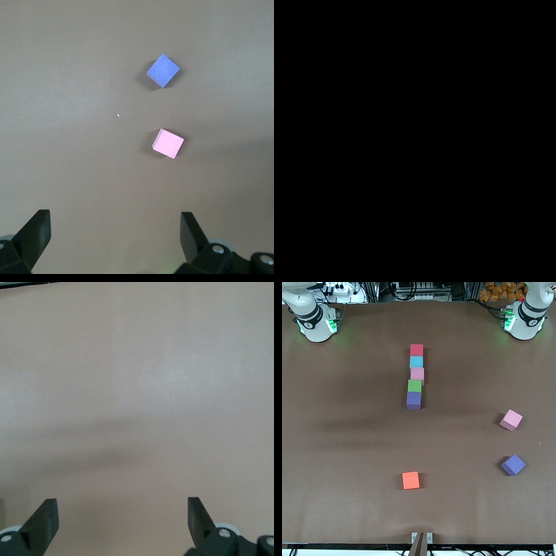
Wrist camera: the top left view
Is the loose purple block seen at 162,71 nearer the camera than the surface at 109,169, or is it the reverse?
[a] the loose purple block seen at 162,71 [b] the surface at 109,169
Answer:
a
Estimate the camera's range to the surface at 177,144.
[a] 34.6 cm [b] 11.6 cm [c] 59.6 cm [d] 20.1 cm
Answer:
c
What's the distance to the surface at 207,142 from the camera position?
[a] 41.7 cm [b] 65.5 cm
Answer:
b
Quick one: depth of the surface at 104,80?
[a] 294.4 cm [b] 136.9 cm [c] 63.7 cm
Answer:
c
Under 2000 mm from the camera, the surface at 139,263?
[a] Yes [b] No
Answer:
a
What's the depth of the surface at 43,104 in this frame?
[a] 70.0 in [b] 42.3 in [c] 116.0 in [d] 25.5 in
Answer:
d
